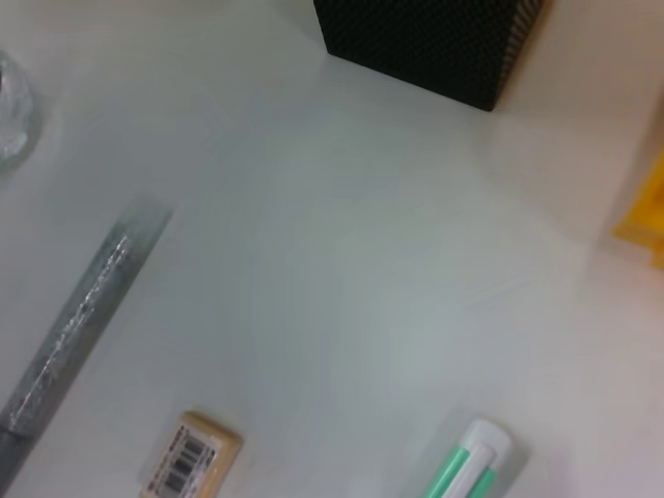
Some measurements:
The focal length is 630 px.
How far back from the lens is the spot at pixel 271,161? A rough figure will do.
Somewhere near 25 centimeters.
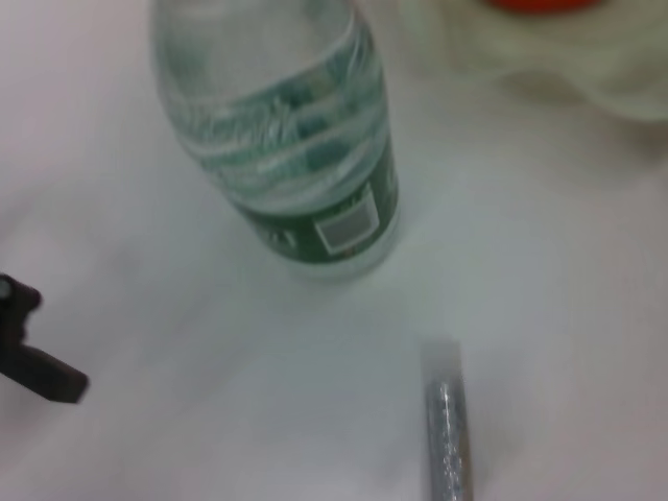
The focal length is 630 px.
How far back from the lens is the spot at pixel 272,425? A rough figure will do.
Somewhere near 24 centimeters.
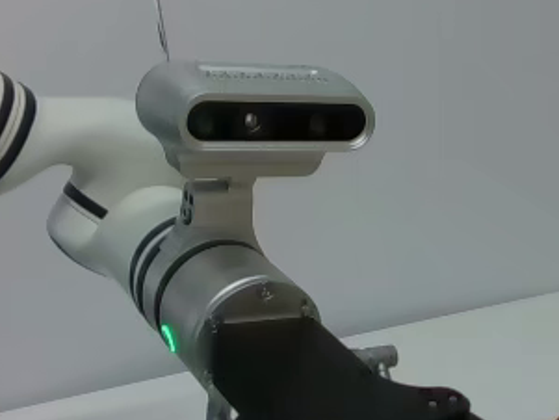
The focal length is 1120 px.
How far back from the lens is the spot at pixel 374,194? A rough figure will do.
Somewhere near 94 centimeters.
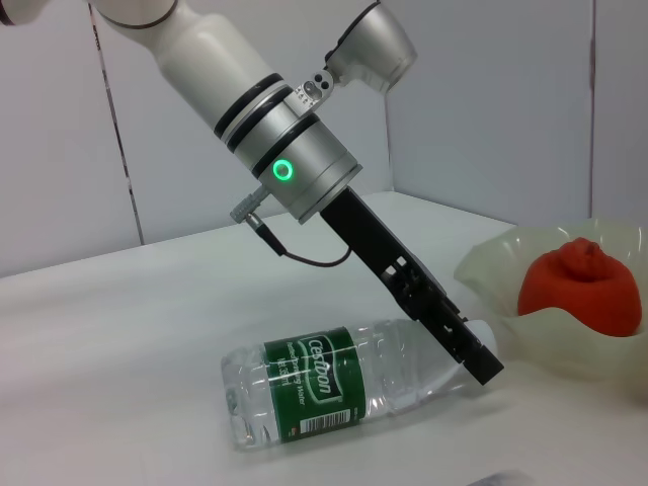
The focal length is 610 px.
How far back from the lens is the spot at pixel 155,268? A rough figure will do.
Somewhere near 74 centimeters.
